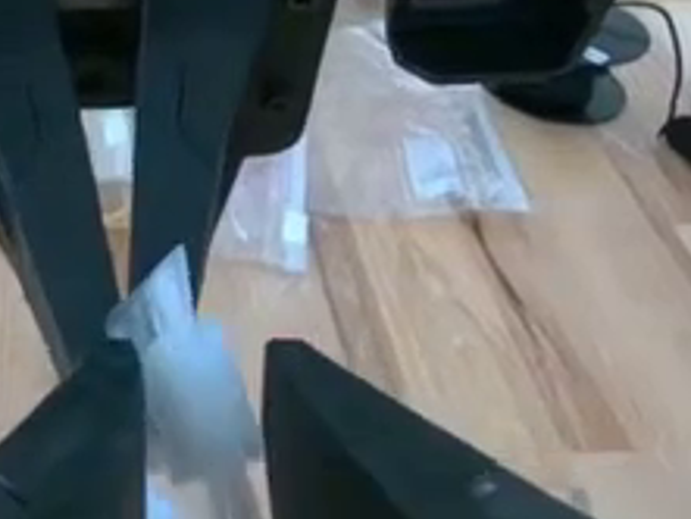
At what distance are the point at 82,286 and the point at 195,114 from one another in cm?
2.9

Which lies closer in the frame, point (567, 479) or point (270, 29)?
point (270, 29)

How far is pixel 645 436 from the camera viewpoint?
1.176 feet

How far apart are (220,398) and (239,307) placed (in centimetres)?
24.6

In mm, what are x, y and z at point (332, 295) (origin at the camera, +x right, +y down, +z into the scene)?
(-6, 13, 380)

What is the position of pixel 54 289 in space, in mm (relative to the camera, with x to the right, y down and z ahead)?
(-39, 4, 133)

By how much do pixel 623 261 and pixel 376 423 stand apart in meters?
0.353

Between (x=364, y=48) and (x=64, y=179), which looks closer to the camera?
(x=64, y=179)

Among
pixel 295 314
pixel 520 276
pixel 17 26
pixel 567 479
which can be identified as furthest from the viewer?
pixel 520 276

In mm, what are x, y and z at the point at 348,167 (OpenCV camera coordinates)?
(-1, -39, 436)

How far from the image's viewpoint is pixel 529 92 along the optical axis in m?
0.489

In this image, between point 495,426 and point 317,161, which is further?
point 317,161

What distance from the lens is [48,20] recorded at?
134mm

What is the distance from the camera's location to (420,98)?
483 mm

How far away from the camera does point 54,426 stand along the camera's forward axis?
79 mm

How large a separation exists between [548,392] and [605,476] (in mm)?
34

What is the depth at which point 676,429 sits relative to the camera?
0.364m

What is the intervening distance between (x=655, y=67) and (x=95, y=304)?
1.511ft

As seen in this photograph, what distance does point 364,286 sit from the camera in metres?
0.387

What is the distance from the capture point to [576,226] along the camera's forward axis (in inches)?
17.14

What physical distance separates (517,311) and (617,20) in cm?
18.3

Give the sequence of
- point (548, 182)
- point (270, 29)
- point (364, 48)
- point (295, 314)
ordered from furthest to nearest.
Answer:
point (364, 48), point (548, 182), point (295, 314), point (270, 29)

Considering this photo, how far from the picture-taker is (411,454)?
0.267 ft
